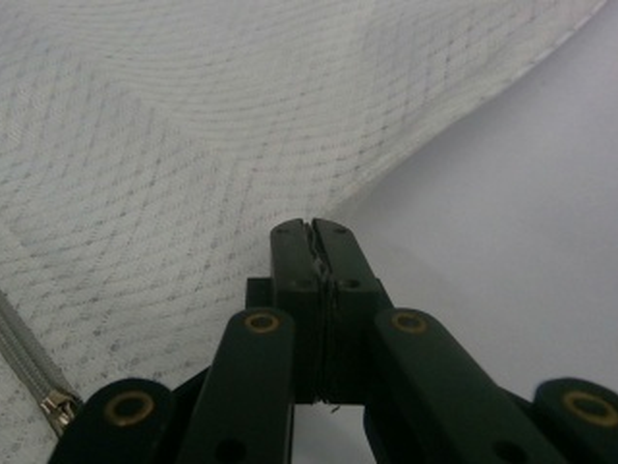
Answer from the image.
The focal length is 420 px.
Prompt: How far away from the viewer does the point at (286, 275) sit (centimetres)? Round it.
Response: 9 centimetres or so.

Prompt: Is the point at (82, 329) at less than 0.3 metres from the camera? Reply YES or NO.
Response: YES

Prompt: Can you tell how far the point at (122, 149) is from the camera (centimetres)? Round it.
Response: It's 16 centimetres away.

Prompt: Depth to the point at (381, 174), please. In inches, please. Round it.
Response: The camera is 5 inches from the point at (381, 174).

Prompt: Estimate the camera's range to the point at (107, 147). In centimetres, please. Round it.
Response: Roughly 16 centimetres from the viewpoint.

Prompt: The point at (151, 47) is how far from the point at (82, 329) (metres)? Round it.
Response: About 0.13 metres.

